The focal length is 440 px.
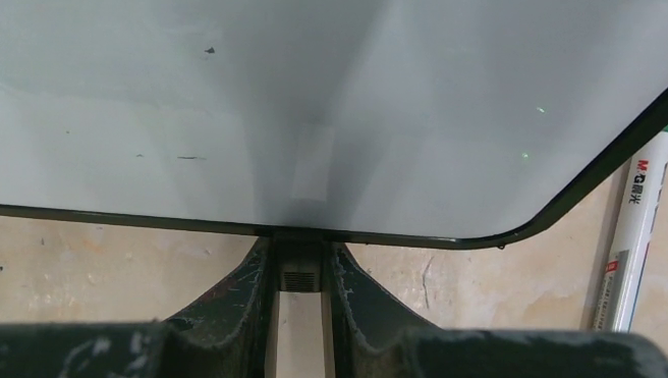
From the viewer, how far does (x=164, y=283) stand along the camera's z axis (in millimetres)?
151

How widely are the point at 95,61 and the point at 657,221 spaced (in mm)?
186

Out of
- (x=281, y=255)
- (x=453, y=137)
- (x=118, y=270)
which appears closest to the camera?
(x=453, y=137)

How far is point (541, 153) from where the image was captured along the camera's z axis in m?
0.092

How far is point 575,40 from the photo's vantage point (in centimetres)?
6.9

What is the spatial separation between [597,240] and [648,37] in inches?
4.48

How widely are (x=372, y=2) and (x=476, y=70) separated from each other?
0.073 feet

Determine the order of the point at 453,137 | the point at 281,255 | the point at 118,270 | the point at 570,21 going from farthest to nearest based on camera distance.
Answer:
the point at 118,270 → the point at 281,255 → the point at 453,137 → the point at 570,21

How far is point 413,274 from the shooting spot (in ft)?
0.517

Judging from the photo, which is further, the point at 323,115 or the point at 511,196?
the point at 511,196

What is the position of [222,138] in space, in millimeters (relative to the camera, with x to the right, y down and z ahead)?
(-23, -10, 88)

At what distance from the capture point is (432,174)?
0.324 ft

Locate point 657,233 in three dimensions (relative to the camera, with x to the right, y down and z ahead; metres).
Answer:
(0.118, 0.016, 0.164)

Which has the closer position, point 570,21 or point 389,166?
point 570,21

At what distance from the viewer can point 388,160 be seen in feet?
0.310

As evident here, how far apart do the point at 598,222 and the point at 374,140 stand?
11.6cm

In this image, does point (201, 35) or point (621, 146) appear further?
point (621, 146)

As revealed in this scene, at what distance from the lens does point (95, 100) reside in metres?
0.079

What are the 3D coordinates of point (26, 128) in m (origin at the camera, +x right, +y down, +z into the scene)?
(-0.063, -0.012, 0.087)

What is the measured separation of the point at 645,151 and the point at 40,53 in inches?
6.99

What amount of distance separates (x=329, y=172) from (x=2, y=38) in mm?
64

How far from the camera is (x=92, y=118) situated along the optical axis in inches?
3.28

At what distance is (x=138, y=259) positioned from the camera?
0.490 feet
